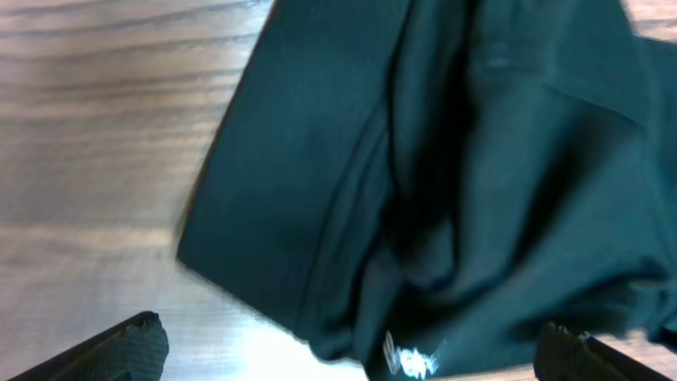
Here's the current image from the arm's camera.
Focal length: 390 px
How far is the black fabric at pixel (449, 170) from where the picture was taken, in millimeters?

149 millimeters from the camera.

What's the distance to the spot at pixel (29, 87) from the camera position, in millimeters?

Somewhere near 143 millimeters.

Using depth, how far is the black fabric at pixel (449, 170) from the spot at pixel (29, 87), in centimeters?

Close to 15.6 centimeters.

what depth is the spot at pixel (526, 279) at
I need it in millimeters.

Approximately 153 millimeters.

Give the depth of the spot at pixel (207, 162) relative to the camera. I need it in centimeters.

I'd say 16.4 centimeters.

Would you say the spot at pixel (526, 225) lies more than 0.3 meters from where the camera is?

no

